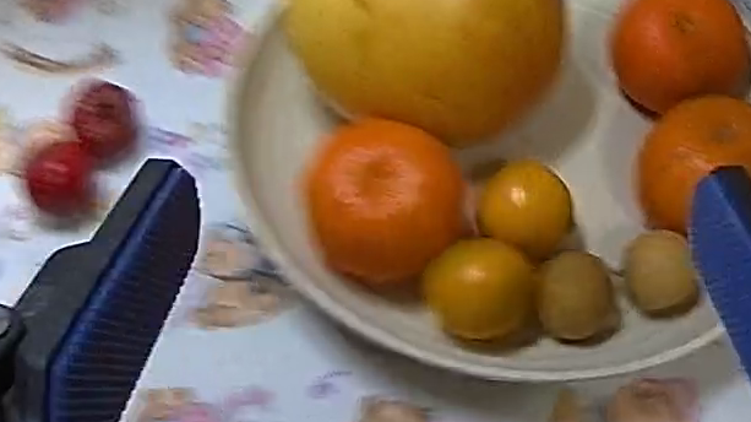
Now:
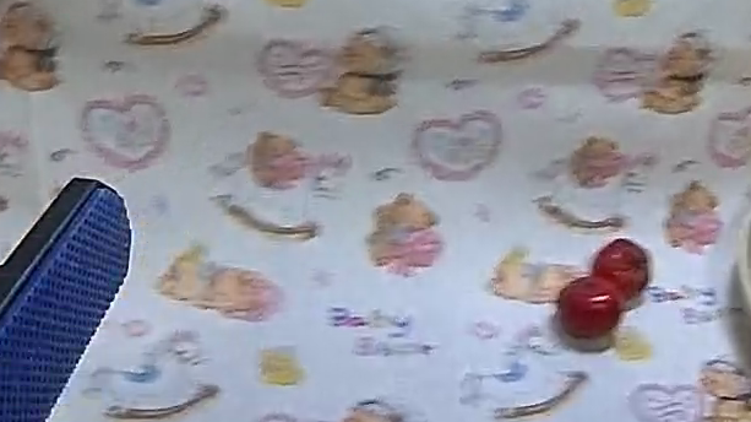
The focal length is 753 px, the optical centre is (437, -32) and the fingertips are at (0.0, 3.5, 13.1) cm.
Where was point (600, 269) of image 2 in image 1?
[74, 123]
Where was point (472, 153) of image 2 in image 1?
out of view
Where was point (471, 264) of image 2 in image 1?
out of view
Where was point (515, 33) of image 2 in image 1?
out of view
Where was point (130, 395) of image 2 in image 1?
out of view
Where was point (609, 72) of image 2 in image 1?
out of view
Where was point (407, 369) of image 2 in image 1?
out of view
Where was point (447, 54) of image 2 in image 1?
out of view
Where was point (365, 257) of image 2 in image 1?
out of view
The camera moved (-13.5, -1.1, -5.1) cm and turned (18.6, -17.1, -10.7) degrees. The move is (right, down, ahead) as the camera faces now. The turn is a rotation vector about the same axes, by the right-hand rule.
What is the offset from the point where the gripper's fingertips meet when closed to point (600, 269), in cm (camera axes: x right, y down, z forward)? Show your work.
Match in image 1: (74, 123)
Lens distortion: too large to triangulate
Depth by eye ~ 28.2 cm
Right of the camera ~ 6.6 cm
Down from the camera ~ 12.1 cm
Offset = (right, down, depth) - fingertips = (6.6, 12.1, 28.2) - (0.0, 3.5, 13.1) = (6.6, 8.6, 15.1) cm
Between the fingers? no
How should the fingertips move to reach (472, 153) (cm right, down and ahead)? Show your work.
Match in image 1: out of view, so can't triangulate
Depth by eye ~ 29.9 cm
Right of the camera ~ 1.4 cm
Down from the camera ~ 7.5 cm
Offset = (right, down, depth) - fingertips = (1.4, 7.5, 29.9) - (0.0, 3.5, 13.1) = (1.4, 4.0, 16.8) cm
Between the fingers? no
